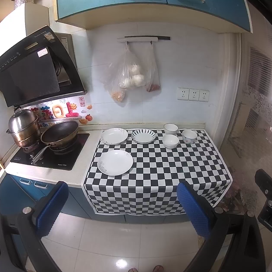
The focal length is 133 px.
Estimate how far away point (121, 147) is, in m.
1.001
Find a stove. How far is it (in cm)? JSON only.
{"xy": [51, 155], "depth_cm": 99.5}
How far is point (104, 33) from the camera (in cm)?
71.9
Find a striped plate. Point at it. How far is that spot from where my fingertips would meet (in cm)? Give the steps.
Where the fingertips would meet: at (121, 178), depth ≈ 13.1 cm
Striped plate: at (143, 136), depth ≈ 108.1 cm
Forward = object depth − fingertip depth = 108.1 − 13.1 = 95.0 cm
Right of the fingertips ≈ 18.2 cm
Down from the fingertips ≈ -9.5 cm
Total distance = √(forward² + right² + down²) = √(95.0² + 18.2² + (-9.5)²) = 97.2 cm
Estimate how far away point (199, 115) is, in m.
1.035
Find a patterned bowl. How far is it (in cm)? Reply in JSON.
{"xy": [189, 136], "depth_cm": 100.9}
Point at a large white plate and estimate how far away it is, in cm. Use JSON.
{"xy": [115, 162], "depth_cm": 89.0}
